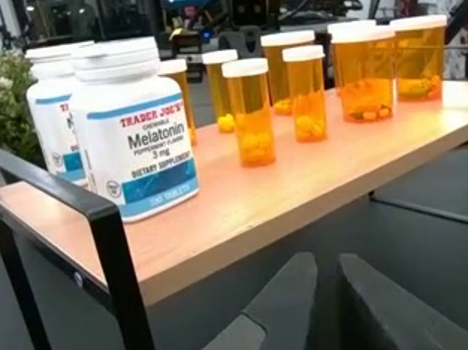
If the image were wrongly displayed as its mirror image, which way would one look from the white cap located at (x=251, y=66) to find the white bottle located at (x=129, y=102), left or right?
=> right
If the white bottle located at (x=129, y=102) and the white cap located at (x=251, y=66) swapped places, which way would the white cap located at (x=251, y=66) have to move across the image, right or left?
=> left
